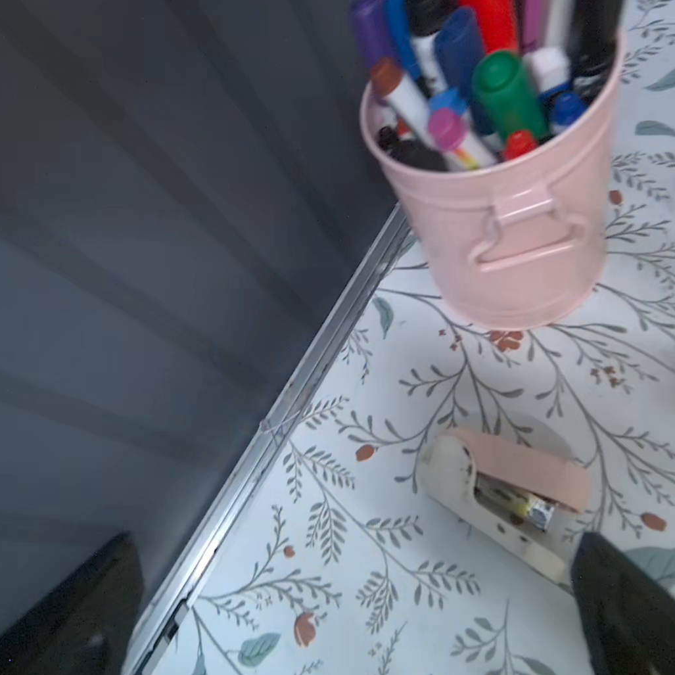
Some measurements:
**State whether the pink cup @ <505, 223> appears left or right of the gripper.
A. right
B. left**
A. right

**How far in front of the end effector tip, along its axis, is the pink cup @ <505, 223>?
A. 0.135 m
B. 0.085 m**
B. 0.085 m

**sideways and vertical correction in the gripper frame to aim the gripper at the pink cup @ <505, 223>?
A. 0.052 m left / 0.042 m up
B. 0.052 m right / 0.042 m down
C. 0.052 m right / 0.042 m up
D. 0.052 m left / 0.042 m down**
C. 0.052 m right / 0.042 m up

